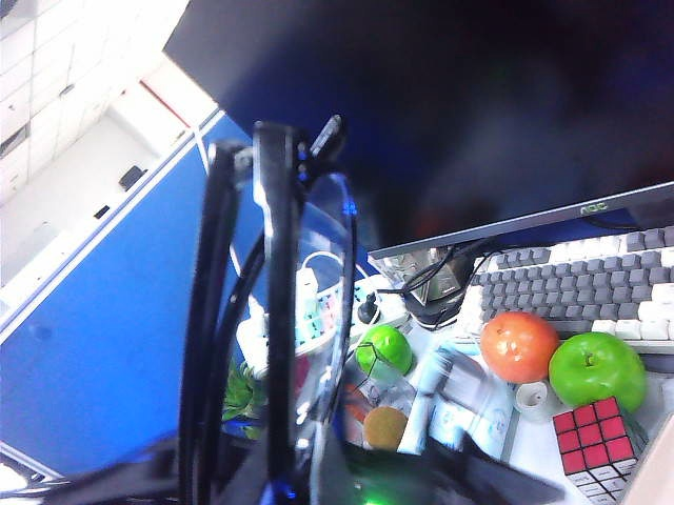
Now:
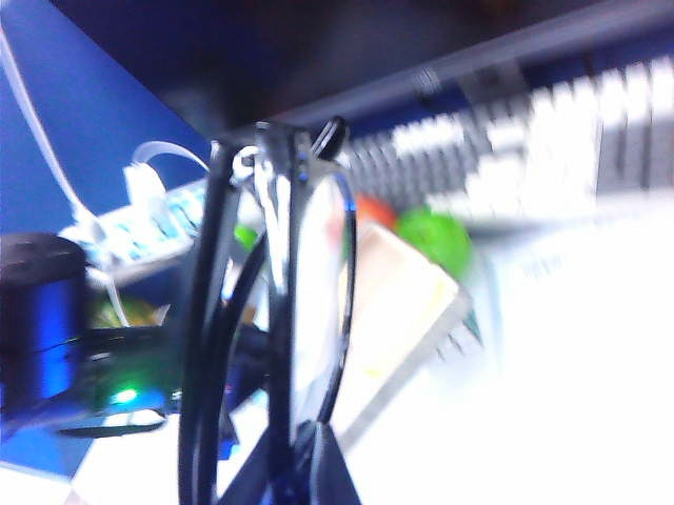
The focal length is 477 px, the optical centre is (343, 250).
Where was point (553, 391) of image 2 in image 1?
out of view
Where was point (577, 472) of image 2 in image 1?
out of view
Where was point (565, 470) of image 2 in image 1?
out of view
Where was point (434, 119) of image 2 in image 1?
[598, 239]
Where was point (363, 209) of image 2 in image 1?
[523, 330]
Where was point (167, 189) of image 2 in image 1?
[321, 289]
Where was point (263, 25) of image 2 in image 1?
[435, 163]
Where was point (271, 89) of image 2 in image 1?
[434, 213]
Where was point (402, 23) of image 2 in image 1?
[576, 164]
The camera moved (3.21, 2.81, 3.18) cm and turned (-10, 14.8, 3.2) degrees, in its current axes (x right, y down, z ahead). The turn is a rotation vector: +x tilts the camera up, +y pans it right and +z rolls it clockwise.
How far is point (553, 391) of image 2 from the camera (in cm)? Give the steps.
Match in image 1: out of view, so can't triangulate
Estimated depth ≈ 36.1 cm
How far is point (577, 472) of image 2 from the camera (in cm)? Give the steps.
Match in image 1: out of view, so can't triangulate
Estimated depth ≈ 32.2 cm
